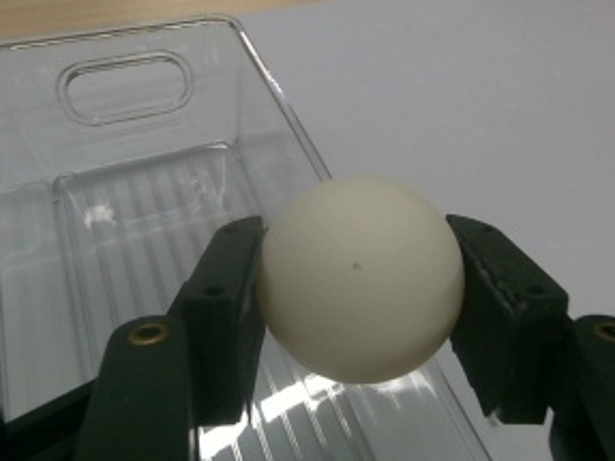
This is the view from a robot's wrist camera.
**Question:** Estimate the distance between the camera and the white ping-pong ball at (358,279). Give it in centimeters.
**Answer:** 6.5 centimetres.

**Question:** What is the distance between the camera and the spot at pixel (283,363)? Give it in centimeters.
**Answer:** 19.1 centimetres.

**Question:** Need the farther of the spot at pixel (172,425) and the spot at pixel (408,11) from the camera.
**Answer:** The spot at pixel (408,11).

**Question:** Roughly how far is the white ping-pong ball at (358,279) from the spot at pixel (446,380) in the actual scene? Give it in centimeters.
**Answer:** 14.9 centimetres.

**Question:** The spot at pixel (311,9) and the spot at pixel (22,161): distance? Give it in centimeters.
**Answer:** 22.4 centimetres.

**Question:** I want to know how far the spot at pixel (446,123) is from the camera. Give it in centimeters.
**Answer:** 28.4 centimetres.

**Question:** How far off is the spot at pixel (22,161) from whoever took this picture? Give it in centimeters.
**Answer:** 21.5 centimetres.

